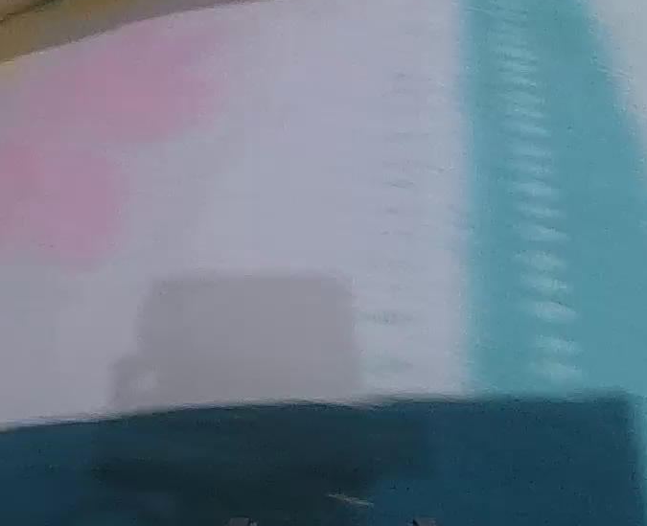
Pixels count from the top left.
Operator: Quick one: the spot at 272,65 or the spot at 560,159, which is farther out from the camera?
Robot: The spot at 272,65
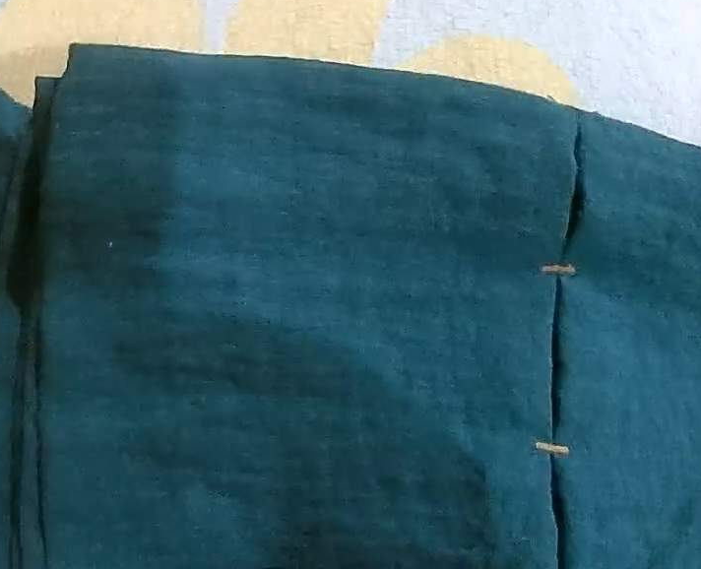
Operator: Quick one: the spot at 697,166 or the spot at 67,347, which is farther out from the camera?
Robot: The spot at 697,166
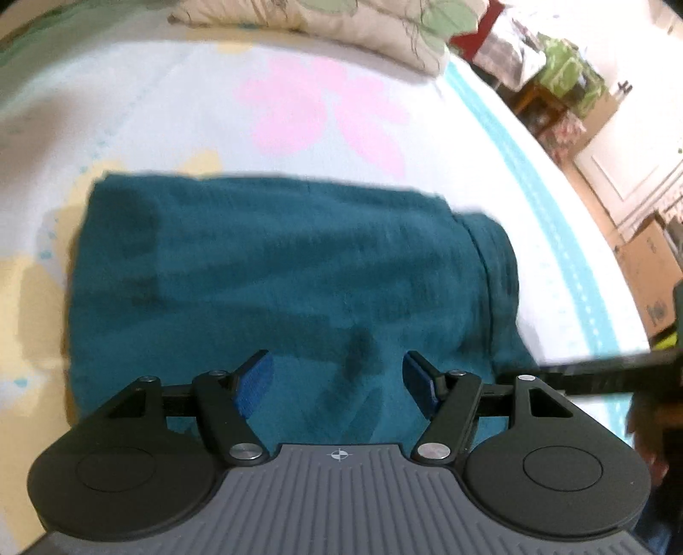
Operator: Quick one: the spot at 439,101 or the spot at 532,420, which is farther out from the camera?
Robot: The spot at 439,101
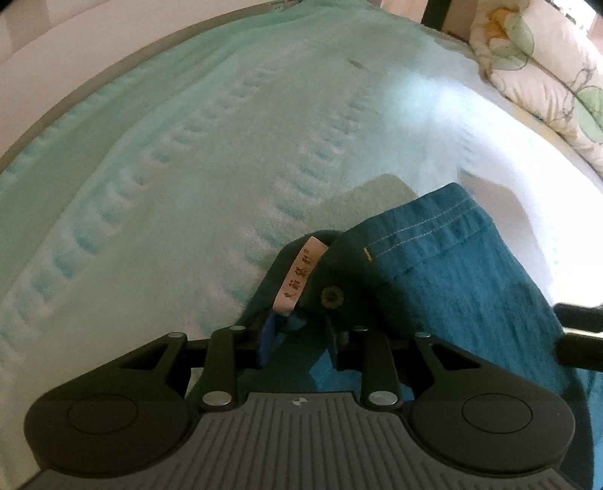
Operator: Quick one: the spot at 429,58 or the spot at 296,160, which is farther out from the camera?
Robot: The spot at 429,58
